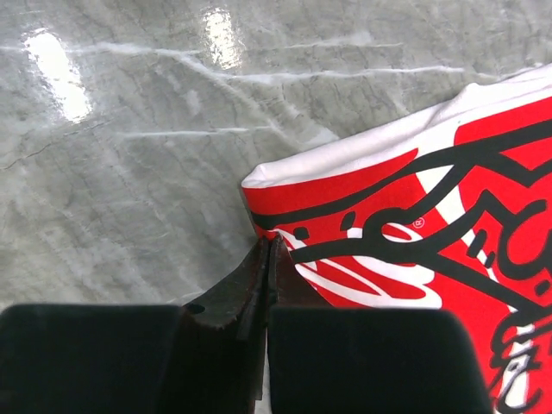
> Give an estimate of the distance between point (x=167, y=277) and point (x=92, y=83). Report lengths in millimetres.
About 83 millimetres.
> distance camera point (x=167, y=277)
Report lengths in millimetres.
About 149 millimetres.
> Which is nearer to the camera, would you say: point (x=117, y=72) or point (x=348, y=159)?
Point (x=117, y=72).
